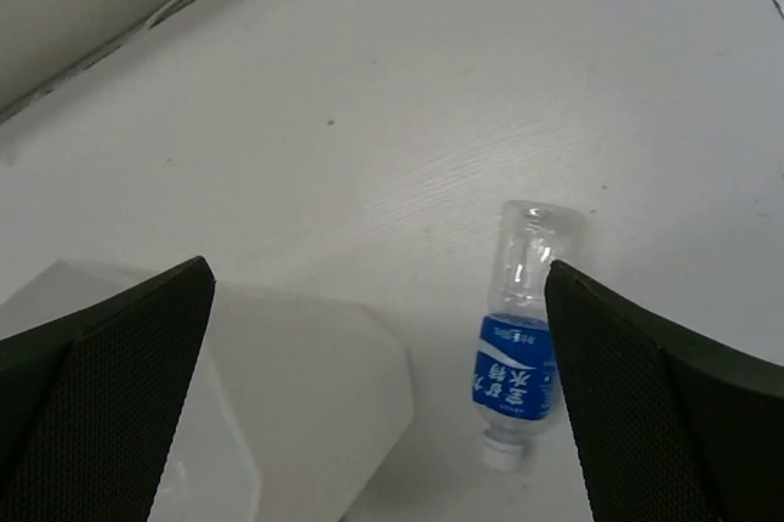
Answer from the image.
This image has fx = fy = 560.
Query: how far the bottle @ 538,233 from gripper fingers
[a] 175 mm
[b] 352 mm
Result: b
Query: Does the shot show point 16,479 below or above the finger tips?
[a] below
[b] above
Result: a
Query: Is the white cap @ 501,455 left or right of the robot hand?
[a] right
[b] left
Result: a
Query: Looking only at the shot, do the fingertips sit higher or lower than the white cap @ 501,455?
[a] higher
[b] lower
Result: a
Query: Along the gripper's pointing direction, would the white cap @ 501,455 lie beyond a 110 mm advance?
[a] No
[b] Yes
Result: a
